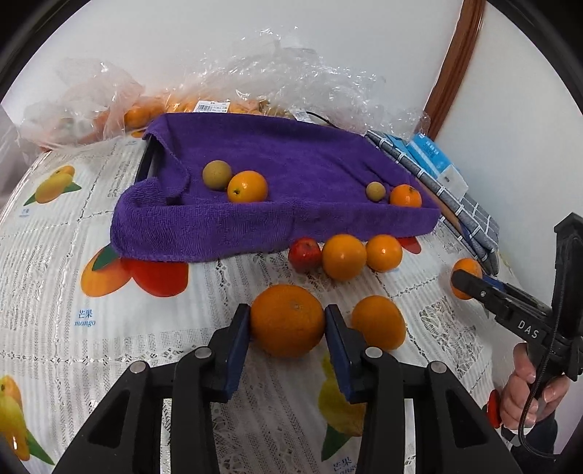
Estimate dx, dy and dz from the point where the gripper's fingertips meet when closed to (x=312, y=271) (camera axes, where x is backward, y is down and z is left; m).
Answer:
(-0.033, -0.021, -0.019)

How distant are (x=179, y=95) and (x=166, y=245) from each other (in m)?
0.32

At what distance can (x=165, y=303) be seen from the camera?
0.380ft

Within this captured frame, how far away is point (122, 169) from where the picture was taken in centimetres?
18.1

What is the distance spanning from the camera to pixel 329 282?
6.36 inches

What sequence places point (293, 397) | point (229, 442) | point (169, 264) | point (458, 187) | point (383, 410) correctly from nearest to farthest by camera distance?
point (383, 410), point (229, 442), point (293, 397), point (169, 264), point (458, 187)

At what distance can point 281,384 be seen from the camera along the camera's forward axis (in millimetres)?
105

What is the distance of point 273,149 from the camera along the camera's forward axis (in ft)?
0.91

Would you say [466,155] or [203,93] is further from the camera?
[466,155]

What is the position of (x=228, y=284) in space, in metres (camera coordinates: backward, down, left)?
(-0.138, 0.020, 0.038)

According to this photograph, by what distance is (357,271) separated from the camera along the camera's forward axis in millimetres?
152

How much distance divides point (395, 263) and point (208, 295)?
146 millimetres

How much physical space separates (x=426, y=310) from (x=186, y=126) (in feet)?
1.09

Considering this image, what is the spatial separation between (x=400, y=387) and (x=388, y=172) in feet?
1.01

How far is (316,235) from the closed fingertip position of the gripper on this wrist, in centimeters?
6.3

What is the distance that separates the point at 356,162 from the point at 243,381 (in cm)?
31.2

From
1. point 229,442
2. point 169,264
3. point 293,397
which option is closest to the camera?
point 229,442

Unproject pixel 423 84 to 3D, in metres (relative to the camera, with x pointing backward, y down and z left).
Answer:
(-0.442, -0.513, -0.415)

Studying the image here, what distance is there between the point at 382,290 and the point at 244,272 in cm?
11.0

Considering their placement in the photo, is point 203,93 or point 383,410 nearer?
point 383,410

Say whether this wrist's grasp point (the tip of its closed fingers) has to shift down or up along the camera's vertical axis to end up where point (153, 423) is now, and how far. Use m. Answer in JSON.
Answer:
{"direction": "down", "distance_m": 0.019}

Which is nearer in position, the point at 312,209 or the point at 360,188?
the point at 312,209

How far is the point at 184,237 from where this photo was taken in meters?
0.12

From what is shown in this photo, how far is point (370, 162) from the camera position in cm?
31.5

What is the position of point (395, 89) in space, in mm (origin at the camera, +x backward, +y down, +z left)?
(-445, -453, -300)

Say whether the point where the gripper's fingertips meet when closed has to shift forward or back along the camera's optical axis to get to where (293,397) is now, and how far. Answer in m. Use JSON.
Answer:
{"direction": "back", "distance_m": 0.029}

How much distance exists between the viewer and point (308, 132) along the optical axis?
1.014 feet
